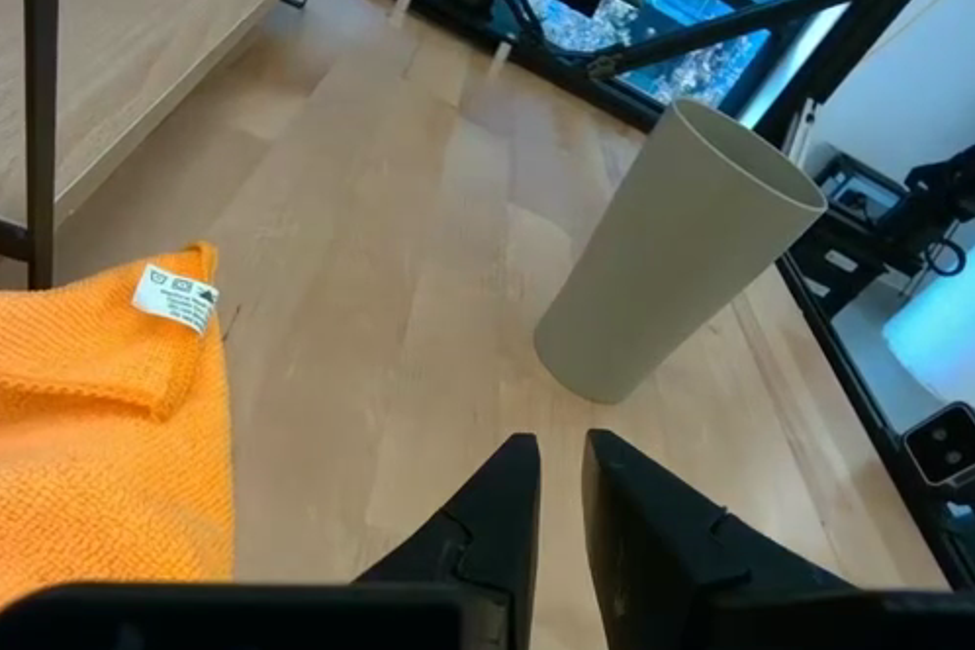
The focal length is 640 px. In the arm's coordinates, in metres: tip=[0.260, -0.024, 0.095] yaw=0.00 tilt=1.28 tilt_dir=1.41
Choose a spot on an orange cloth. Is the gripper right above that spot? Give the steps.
Orange cloth: at (22, 439)
Spot straight below the gripper: below the image
Offset right in the image ~ -0.099 m
Offset up in the image ~ 0.034 m
Image right, in the arm's axes = (cos(yaw), sin(yaw)) = (cos(0.00), sin(0.00)) = (1.000, 0.000)
Image up, in the arm's axes = (-sin(yaw), cos(yaw)) = (0.000, 1.000)
Move = offset right * image right + offset up * image up = -0.099 * (1.000, 0.000) + 0.034 * (0.000, 1.000) = (-0.099, 0.034) m
New position = tip + move = (0.260, -0.024) + (-0.099, 0.034) = (0.161, 0.010) m
Distance to move = sqrt((-0.099)**2 + 0.034**2) = 0.105 m
Lined up (within 0.02 m)? 0.105 >= 0.02, so no
